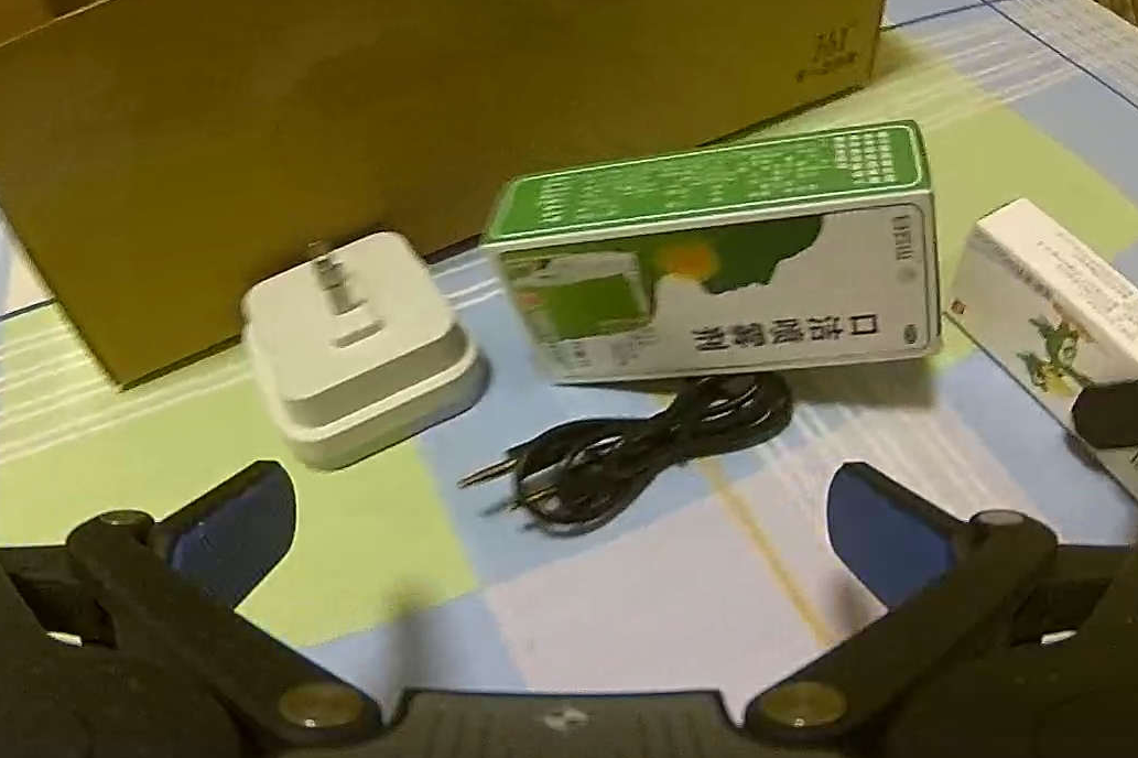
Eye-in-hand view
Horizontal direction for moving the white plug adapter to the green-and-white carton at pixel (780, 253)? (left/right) Right
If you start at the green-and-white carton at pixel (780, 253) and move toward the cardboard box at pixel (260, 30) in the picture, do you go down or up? Up
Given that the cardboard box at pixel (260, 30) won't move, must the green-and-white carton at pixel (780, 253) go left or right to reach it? Left
